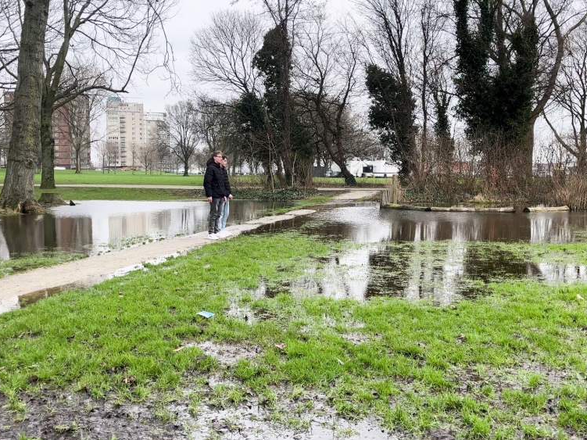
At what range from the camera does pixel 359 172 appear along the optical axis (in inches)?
2967

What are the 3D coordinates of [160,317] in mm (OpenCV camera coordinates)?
(-1446, 1064, 5555)

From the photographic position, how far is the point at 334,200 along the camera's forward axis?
27038mm

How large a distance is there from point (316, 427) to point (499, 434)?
1.17m

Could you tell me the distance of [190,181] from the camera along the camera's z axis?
168 ft

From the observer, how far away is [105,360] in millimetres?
4387

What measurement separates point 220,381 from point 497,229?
12.1 meters

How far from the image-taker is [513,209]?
1965cm

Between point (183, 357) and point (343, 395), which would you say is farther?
point (183, 357)

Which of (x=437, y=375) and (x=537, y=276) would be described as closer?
(x=437, y=375)

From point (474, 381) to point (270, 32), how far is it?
32989 millimetres

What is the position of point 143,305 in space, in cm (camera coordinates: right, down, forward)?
(-178, 101, 607)

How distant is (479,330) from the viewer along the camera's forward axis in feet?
16.7

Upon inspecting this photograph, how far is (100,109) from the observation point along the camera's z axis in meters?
66.9

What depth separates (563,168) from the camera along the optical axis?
20832 millimetres

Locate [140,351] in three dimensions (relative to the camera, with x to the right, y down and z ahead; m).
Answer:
(-1.38, 1.18, 4.60)

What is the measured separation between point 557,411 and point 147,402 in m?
2.91

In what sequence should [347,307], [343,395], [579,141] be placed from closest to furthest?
[343,395] → [347,307] → [579,141]

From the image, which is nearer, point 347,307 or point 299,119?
point 347,307

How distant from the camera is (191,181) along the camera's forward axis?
5119cm

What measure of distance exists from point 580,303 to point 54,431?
5733mm

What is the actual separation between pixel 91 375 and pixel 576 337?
4464mm

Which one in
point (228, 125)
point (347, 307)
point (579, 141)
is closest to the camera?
point (347, 307)
